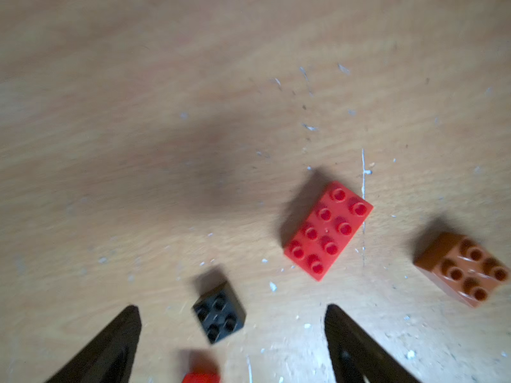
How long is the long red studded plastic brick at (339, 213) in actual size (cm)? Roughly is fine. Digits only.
6
